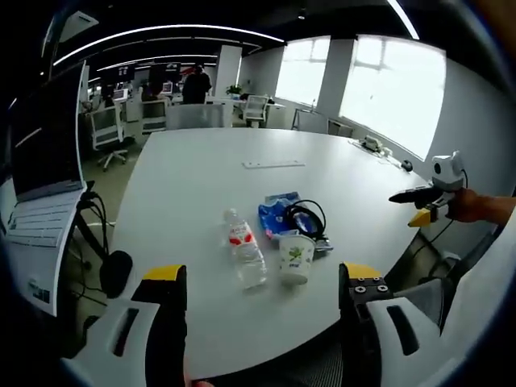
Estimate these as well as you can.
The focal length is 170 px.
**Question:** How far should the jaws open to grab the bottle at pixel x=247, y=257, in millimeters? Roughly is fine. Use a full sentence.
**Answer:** A grasp on the bottle at pixel x=247, y=257 requires a jaw opening of about 47 mm.

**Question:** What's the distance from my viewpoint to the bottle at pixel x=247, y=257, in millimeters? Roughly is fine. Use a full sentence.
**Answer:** The bottle at pixel x=247, y=257 appears at a camera distance of 287 mm.

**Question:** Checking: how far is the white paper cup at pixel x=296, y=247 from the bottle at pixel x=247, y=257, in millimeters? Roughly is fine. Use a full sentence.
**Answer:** The estimated distance from the bottle at pixel x=247, y=257 to the white paper cup at pixel x=296, y=247 is 89 mm.

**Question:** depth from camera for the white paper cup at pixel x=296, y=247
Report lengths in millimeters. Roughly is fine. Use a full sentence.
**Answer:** The white paper cup at pixel x=296, y=247 appears at a camera distance of 295 mm.

